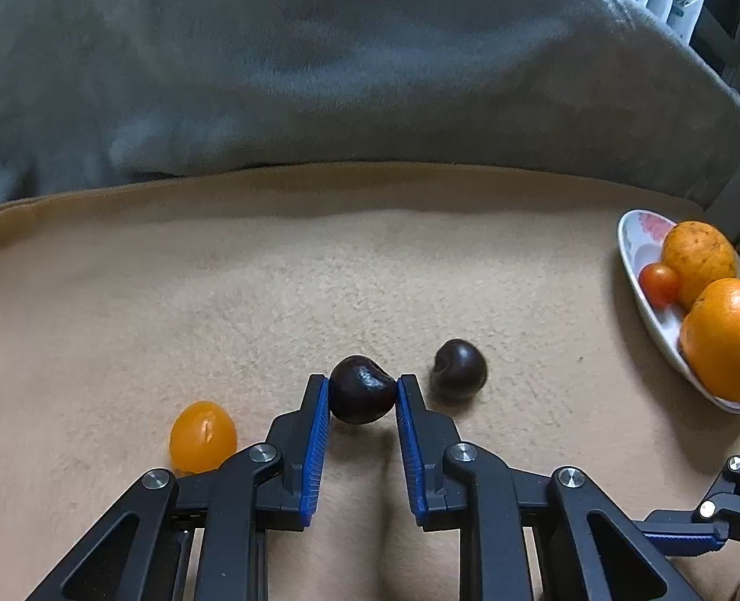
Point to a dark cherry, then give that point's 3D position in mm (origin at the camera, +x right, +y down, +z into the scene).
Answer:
[361,388], at (-3, 29, 115)

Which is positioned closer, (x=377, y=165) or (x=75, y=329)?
(x=75, y=329)

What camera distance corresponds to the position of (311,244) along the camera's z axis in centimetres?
18.3

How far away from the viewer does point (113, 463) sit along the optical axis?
0.10 meters

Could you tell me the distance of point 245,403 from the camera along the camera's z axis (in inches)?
5.12

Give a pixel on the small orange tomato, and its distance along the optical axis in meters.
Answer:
[202, 437], 0.104 meters

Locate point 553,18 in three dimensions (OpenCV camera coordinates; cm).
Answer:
(11.2, -16.8, 14.1)

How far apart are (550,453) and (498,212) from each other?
15.7 centimetres

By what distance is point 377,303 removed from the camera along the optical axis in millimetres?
168

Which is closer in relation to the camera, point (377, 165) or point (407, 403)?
point (407, 403)

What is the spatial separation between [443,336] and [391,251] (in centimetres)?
5.5

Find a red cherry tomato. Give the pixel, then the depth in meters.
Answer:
(659,284), 0.182 meters

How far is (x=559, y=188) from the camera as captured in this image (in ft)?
0.80

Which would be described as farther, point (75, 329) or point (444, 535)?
point (75, 329)

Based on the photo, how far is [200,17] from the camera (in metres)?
0.12

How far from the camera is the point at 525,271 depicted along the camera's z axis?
197 millimetres

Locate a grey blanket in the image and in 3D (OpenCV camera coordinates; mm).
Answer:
(313, 54), at (-27, -121, 143)

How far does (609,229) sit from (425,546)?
26.3 cm

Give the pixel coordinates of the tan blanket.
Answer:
[196,284]

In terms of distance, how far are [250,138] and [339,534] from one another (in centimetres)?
19.0

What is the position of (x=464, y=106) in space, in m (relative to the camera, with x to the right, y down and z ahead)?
(0.054, -0.110, 0.176)

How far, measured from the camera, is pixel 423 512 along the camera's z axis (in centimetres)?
6.7

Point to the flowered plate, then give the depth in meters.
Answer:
(637, 249), 0.210 meters
